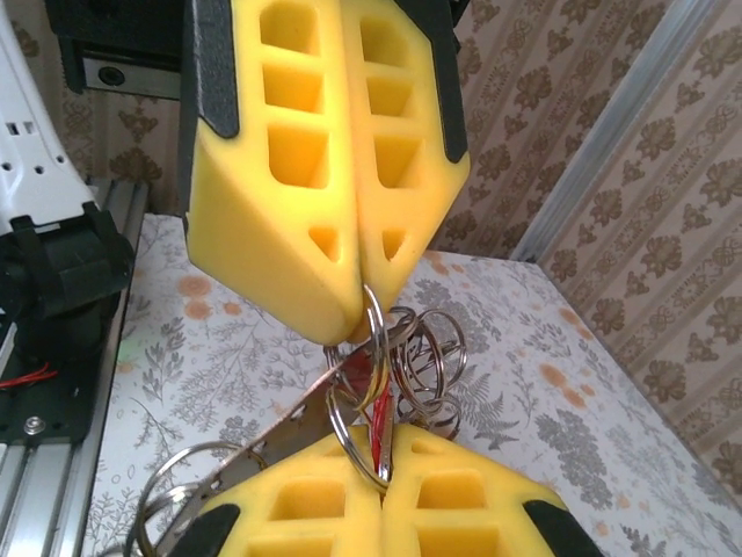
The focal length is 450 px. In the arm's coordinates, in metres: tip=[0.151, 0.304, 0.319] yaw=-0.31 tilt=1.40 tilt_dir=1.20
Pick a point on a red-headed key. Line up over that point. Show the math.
Red-headed key: pixel (380, 407)
Where the gripper would land: below the image
Offset right in the image ≈ -0.005 m
Offset up in the image ≈ -0.003 m
Image right, in the arm's axes = (cos(yaw), sin(yaw)) = (cos(-0.31), sin(-0.31)) = (0.952, -0.305)
Image up, in the arm's axes = (-sin(yaw), cos(yaw)) = (0.305, 0.952)
Move = offset right * image right + offset up * image up = -0.005 * (0.952, -0.305) + (-0.003) * (0.305, 0.952) = (-0.006, -0.001) m
Target = tip + move = (0.151, 0.304) + (-0.006, -0.001) = (0.145, 0.303) m
Length of the move = sqrt((-0.006)^2 + (-0.001)^2) = 0.006 m
Lined up before the move (within 0.02 m)? 0.006 < 0.02, so yes
